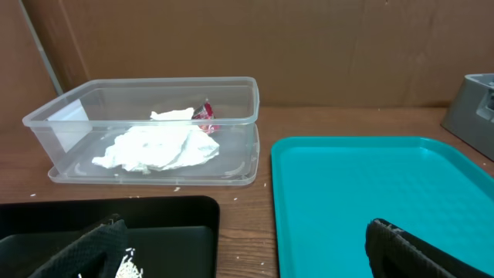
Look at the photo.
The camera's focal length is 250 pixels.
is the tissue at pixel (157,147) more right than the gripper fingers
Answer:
No
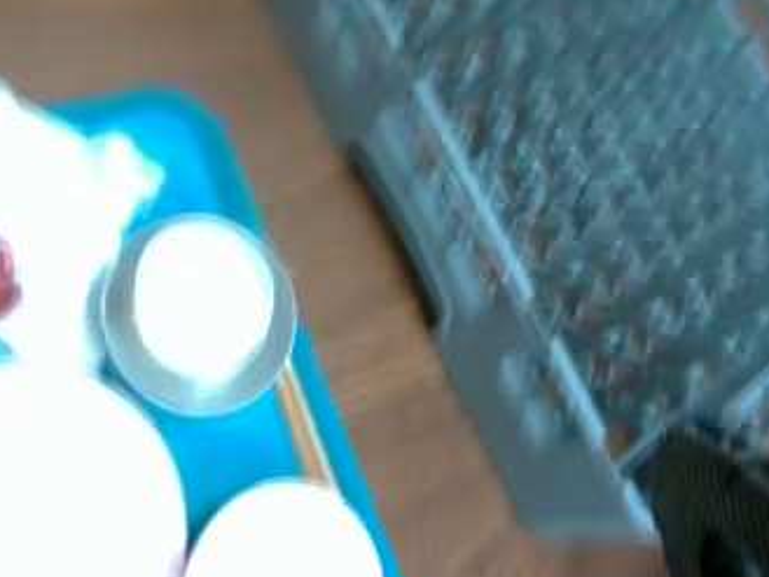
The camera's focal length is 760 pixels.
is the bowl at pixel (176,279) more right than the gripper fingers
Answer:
No
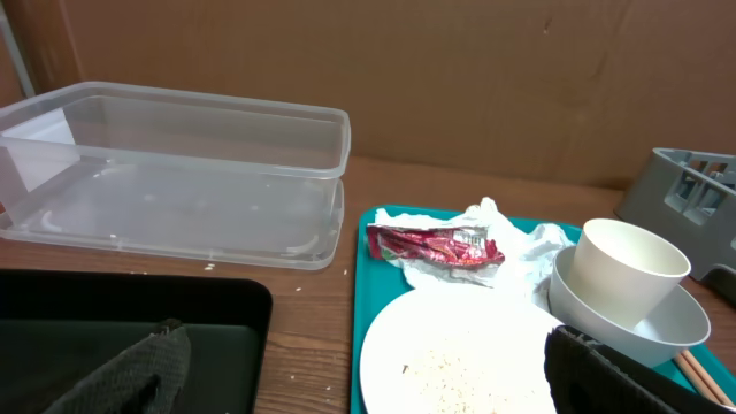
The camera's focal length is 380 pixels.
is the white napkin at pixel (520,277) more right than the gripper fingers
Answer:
Yes
